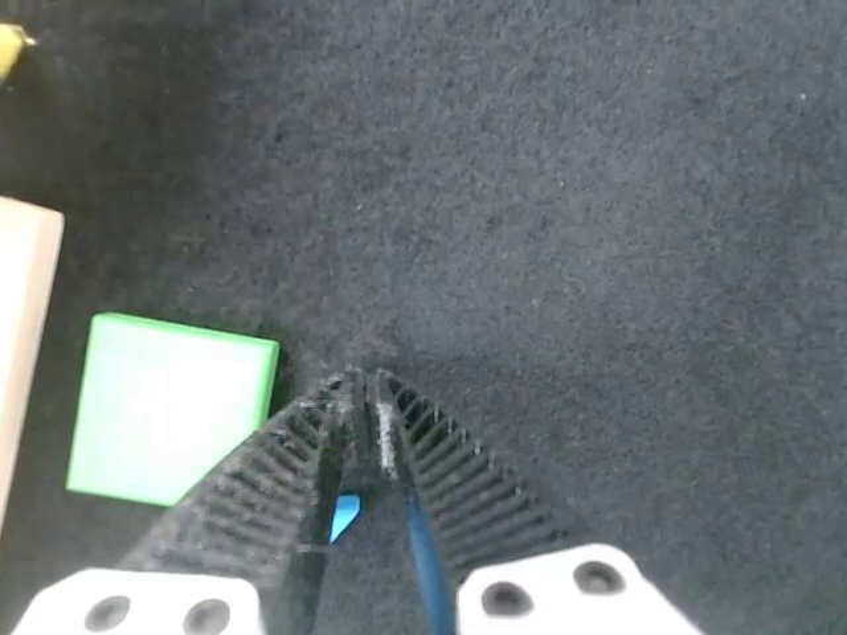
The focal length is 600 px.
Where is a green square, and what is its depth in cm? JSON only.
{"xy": [175, 393], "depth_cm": 11.9}
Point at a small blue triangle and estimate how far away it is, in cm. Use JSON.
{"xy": [348, 506], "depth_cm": 12.7}
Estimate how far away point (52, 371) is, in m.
0.12
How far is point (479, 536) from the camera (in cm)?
8.4
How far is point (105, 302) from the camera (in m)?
0.12
